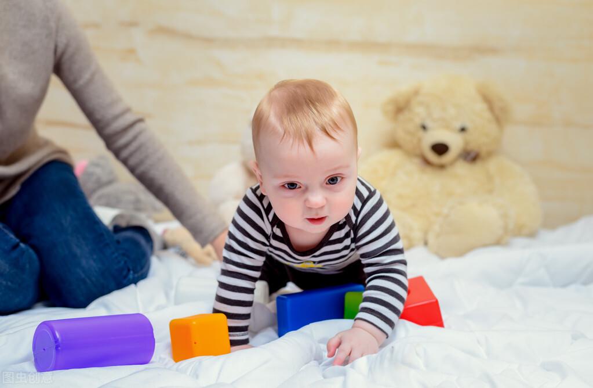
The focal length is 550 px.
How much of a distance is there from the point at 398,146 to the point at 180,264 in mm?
720

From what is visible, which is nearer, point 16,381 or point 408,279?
point 16,381

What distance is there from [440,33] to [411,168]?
1.31 ft

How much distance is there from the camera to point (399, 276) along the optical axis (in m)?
0.80

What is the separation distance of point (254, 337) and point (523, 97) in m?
1.13

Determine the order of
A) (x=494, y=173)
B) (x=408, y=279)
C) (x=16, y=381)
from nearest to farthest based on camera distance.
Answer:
1. (x=16, y=381)
2. (x=408, y=279)
3. (x=494, y=173)

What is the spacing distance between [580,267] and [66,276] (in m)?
0.96

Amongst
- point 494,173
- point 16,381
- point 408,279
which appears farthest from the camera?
point 494,173

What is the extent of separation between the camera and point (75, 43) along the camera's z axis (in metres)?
1.03

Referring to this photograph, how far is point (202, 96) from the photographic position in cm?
155

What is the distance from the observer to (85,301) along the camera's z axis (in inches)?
37.5

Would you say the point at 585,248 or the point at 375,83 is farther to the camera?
the point at 375,83

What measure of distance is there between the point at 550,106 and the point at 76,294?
1.34 m

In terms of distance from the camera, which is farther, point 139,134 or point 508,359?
point 139,134

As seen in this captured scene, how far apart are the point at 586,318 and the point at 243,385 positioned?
0.56 m

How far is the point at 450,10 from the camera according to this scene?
1538 mm

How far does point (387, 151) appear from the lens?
4.97 feet

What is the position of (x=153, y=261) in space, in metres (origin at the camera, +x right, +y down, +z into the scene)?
(-0.31, 0.14, 1.18)

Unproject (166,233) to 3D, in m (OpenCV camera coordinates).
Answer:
(-0.32, 0.10, 1.34)

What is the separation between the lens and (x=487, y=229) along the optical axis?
1252 millimetres

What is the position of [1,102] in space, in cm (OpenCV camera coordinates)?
(-52, -16, 97)

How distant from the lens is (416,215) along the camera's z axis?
1413 mm

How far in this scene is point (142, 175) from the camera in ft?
3.51
